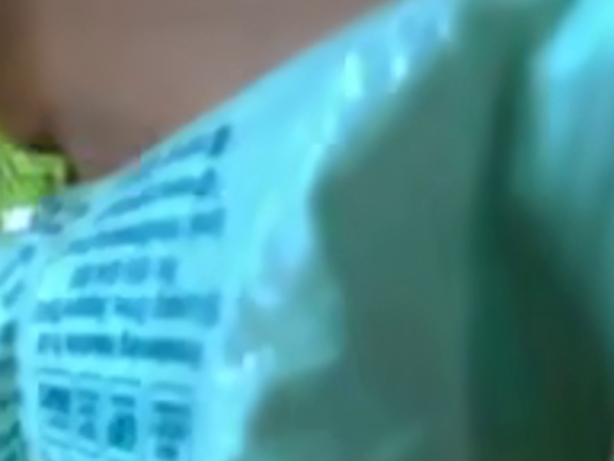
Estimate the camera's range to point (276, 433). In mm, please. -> 56mm
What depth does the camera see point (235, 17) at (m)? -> 0.450m
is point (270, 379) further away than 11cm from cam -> No
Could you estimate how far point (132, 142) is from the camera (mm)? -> 461mm
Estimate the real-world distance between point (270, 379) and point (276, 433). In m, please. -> 0.003m
